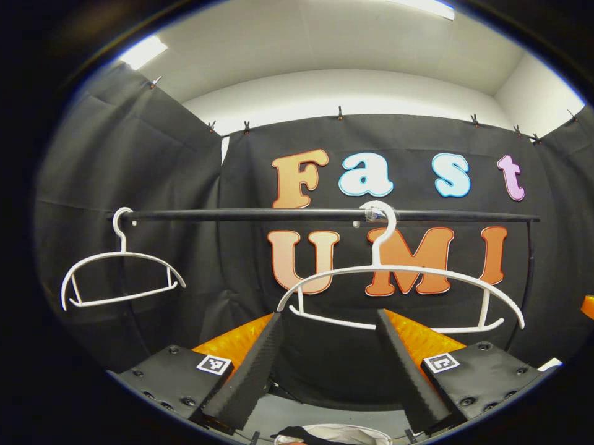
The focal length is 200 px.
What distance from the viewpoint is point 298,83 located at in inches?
41.15

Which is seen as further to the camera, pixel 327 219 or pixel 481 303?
pixel 481 303

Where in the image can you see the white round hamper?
(360, 431)

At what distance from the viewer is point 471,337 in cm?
49.4

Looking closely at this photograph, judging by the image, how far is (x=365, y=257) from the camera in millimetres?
740

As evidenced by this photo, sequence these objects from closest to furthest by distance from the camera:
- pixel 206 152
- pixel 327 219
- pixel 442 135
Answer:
pixel 327 219
pixel 442 135
pixel 206 152

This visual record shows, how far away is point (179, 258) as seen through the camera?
819 mm

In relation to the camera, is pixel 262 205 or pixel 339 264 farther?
pixel 262 205

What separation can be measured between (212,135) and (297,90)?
0.65m

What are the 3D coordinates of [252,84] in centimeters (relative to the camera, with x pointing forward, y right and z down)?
(117.4, -41.5, -122.6)

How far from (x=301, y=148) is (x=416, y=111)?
2.372 feet

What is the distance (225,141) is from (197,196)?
50.2 cm

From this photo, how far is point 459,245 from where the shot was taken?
0.61 m

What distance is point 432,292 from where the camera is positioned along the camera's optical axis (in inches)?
23.93

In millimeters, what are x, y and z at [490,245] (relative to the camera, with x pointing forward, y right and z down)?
(529, 810, 109)

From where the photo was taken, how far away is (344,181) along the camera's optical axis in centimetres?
82.8

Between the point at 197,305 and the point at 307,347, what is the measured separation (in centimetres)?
61.1

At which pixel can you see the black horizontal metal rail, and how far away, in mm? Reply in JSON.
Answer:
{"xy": [329, 214], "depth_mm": 248}

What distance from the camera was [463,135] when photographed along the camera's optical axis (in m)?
0.65
